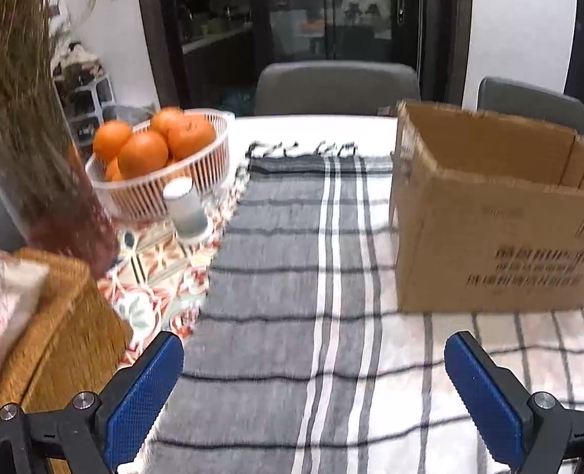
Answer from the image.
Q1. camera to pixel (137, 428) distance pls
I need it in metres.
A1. 0.070 metres.

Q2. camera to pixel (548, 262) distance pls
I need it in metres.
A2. 0.200 metres.

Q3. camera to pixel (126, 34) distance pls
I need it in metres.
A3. 1.263 metres.

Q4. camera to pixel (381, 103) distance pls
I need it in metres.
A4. 0.637 metres.

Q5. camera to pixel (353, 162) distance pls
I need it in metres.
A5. 0.493 metres.

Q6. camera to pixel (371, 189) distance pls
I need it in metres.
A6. 0.430 metres.

